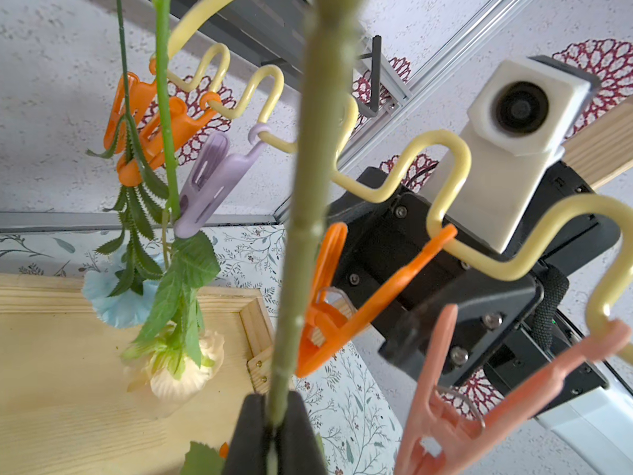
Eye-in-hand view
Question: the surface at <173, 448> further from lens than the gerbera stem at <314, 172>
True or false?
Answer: true

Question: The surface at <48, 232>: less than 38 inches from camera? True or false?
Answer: true

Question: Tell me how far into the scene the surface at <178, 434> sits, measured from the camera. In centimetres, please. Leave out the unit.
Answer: 40.6

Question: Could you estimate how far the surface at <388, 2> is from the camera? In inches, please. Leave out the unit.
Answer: 20.3

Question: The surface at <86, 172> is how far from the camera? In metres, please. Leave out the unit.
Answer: 0.437

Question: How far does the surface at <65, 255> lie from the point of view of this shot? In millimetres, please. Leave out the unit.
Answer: 414

